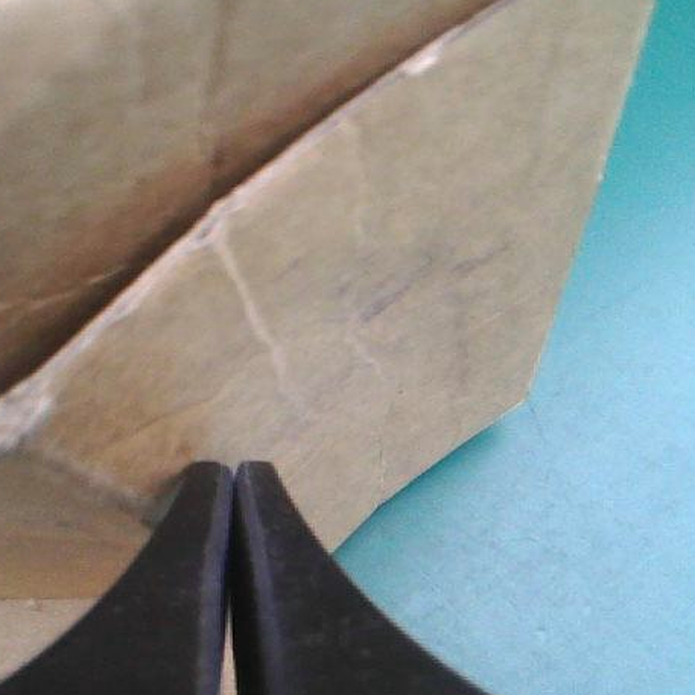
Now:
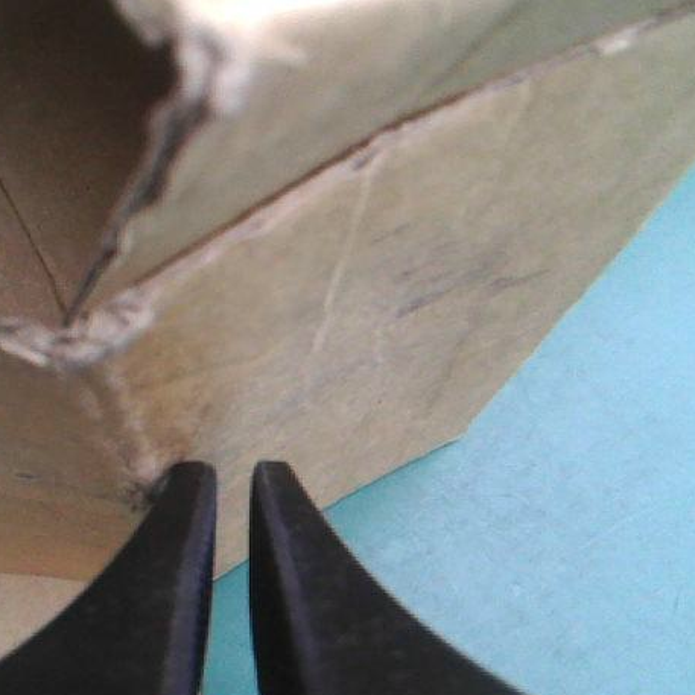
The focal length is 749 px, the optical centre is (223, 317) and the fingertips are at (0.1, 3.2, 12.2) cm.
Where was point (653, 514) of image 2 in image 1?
[681, 548]
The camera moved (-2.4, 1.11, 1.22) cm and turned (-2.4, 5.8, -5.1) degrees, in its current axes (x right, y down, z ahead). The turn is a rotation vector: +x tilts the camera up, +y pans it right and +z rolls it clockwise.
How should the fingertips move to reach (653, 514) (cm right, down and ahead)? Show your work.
Match in image 1: (681, 548)
Lens distortion: small
With the camera's turn undone = (681, 548) rotated by (2.4, -5.8, 5.1) degrees = (559, 537)
Disparity in x = 559 - 653 = -94 px
Pixels from centre = 559 - 223 = 336 px
Depth = (focal length * move right - pixels from centre * move ahead) / disparity = (749 * (-2.4) - 336 * 1.22) / (-94) = (-1797.6 - 409.92) / (-94) = -2207.52 / (-94) = 23.5 cm
Right of the camera: about 13.3 cm
Down from the camera: about 6.1 cm
From the fingertips = (right, down, depth) - fingertips = (13.3, 6.1, 23.5) - (0.1, 3.2, 12.2) = (13.2, 2.9, 11.3) cm
Would closing now pinch that exact spot? no
